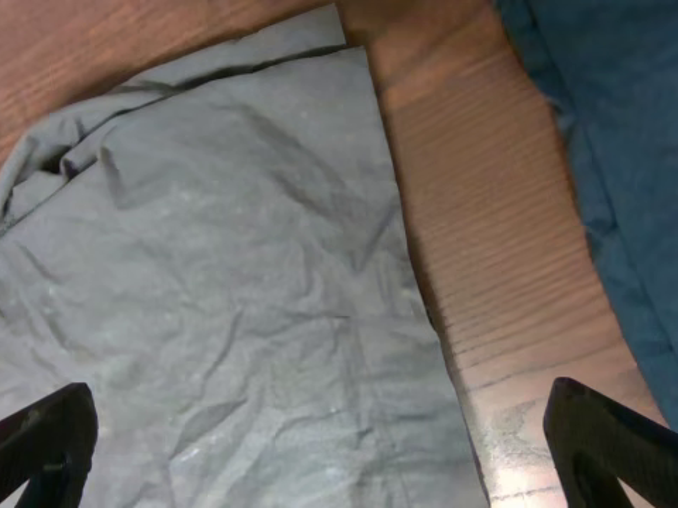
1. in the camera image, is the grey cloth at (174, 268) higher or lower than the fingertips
higher
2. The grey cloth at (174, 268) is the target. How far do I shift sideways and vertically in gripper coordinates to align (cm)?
left 8.8 cm, then down 5.5 cm
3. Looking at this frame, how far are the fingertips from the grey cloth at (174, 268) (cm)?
20.7 cm
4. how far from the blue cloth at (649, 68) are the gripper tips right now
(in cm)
23.0 cm
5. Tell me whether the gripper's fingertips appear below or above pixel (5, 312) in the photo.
below
